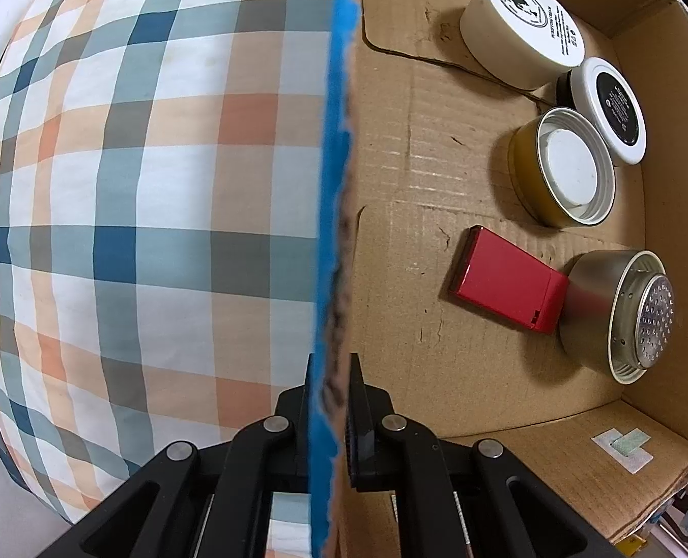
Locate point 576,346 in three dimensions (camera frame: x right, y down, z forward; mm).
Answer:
(126, 36, 132)

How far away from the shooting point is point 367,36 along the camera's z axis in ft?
0.414

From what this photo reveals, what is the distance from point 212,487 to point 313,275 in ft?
0.331

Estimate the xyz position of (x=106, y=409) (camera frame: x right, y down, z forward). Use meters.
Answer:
(-0.147, 0.082, 0.140)

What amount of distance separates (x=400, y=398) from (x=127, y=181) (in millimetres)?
180

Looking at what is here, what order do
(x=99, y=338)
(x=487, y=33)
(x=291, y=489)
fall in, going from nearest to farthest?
(x=291, y=489) < (x=487, y=33) < (x=99, y=338)

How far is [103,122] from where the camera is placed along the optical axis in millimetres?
122

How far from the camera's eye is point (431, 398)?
0.147 m

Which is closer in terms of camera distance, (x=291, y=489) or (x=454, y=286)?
(x=291, y=489)

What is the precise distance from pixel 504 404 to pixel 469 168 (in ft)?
0.425

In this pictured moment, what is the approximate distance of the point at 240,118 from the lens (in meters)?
0.133

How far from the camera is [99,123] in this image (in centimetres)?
12.2

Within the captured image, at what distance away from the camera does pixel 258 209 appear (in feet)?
0.453

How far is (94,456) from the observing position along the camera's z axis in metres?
0.142

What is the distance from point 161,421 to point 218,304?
82mm

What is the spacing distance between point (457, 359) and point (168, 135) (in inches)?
7.34

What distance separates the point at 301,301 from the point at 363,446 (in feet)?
0.276

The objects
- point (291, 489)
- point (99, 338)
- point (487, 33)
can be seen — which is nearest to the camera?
point (291, 489)

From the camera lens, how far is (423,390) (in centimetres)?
14.6

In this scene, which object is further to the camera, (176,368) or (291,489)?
(176,368)

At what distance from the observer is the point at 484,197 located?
142mm

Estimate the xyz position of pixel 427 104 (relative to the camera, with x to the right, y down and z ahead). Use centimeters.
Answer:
(4.3, -8.7, 13.5)
